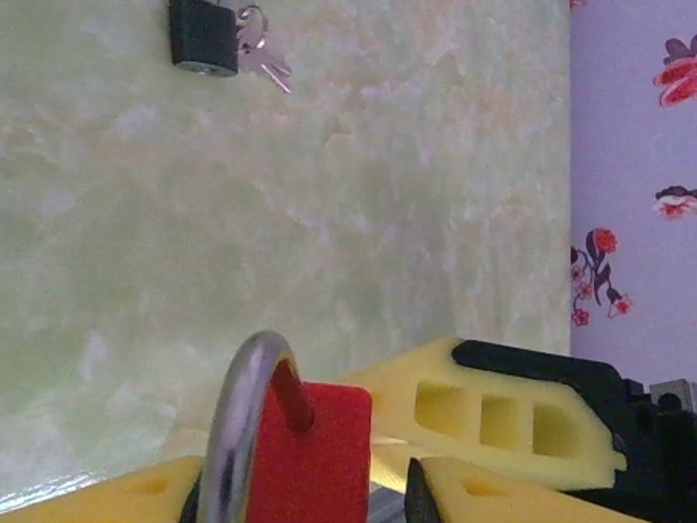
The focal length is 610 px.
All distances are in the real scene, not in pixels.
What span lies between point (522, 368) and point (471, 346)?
0.45 inches

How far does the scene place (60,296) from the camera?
8.37 inches

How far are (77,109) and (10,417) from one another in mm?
112

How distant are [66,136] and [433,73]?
28.5cm

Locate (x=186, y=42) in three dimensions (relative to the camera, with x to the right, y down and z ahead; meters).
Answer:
(-0.066, -0.090, 0.244)

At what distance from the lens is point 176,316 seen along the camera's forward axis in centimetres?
25.4

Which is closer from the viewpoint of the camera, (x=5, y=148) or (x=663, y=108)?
(x=5, y=148)

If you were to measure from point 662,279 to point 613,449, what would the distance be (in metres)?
0.63

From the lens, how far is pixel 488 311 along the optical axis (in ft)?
1.68

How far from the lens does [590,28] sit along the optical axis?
0.72 meters

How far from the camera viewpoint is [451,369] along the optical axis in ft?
0.41

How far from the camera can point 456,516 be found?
0.07 meters

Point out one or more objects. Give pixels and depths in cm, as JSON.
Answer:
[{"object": "shackle", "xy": [220, 431], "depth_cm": 6.4}, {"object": "small black padlock", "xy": [203, 31], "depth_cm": 25.0}]

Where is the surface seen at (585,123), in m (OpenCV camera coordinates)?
(0.276, -0.161, 0.722)

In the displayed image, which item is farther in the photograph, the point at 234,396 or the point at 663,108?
the point at 663,108

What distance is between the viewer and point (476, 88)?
489 millimetres

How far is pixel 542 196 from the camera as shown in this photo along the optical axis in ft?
2.00

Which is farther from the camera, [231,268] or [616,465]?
[231,268]
